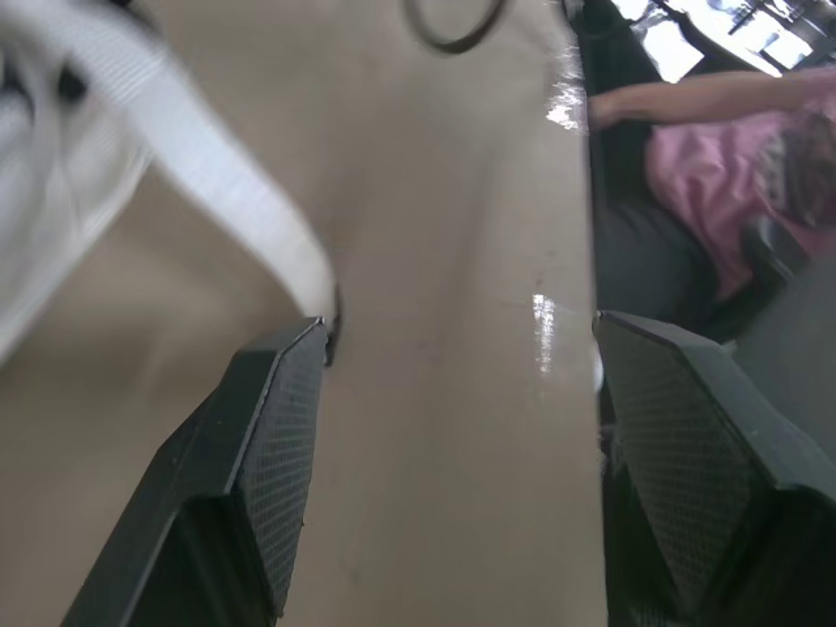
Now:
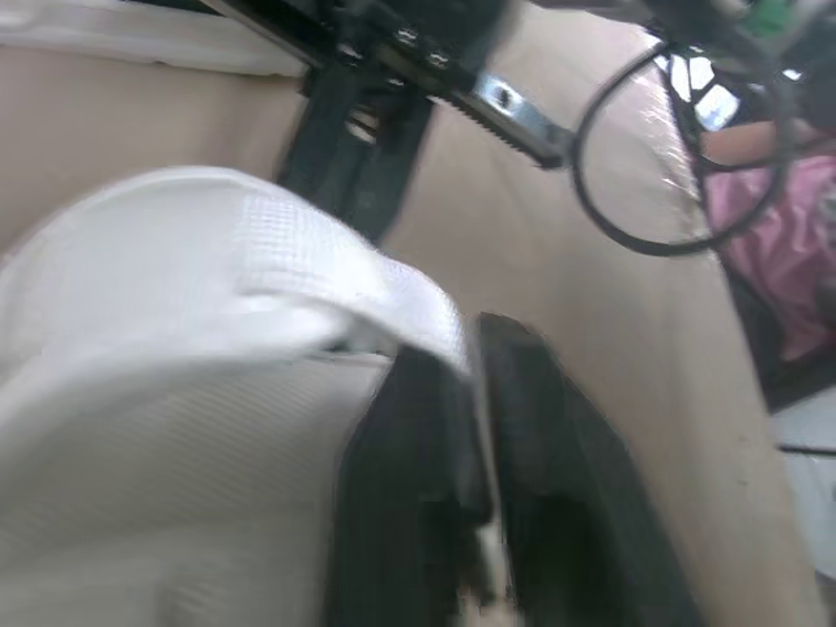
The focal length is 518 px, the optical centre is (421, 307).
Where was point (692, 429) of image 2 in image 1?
[493, 229]
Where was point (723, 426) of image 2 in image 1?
[527, 235]
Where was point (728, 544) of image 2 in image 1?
[496, 312]
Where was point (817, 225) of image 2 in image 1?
[757, 174]
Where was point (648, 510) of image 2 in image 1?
on the gripper
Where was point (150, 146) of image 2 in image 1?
out of view
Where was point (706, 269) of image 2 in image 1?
[560, 126]
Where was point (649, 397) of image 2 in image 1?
[454, 197]
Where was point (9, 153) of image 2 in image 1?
out of view
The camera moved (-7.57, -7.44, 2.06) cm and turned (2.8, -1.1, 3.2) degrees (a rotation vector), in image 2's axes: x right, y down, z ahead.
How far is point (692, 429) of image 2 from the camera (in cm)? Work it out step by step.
In image 1: (493, 229)
Lens distortion: small
Without the rotation = (493, 229) rotated by (-2.8, 1.1, -3.2) degrees = (499, 250)
Parallax in x = 499 - 692 = -193 px
Pixels from centre = 499 - 421 = 78 px
Depth = (focal length * move right - pixels from centre * move ahead) / parallax = (518 * (-7.57) - 78 * 2.06) / (-193) = (-3921.26 - 160.68) / (-193) = -4081.94 / (-193) = 21.1 cm
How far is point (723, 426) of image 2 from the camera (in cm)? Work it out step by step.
In image 1: (527, 235)
Lens distortion: small
Without the rotation = (527, 235) rotated by (-2.8, 1.1, -3.2) degrees = (533, 254)
Parallax in x = 533 - 723 = -190 px
Pixels from centre = 533 - 421 = 112 px
Depth = (focal length * move right - pixels from centre * move ahead) / parallax = (518 * (-7.57) - 112 * 2.06) / (-190) = (-3921.26 - 230.72) / (-190) = -4151.98 / (-190) = 21.9 cm
